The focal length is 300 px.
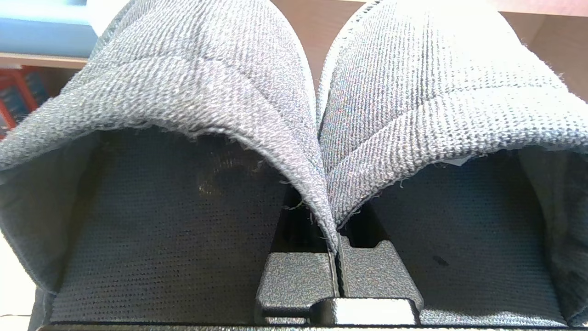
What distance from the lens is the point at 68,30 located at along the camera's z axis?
70.8 cm

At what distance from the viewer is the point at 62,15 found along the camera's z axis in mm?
698

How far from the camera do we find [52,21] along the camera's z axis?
69.9 centimetres

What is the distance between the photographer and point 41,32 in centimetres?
71.3

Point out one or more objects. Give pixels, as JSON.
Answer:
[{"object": "slippers", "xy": [220, 91]}]

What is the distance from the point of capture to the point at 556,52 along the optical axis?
3.388ft

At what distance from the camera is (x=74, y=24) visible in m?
0.700
